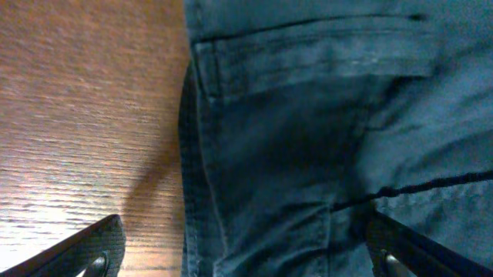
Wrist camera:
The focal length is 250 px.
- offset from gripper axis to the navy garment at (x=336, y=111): Right: 1.5 in; up: 1.5 in.
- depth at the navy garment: 4.1 in.
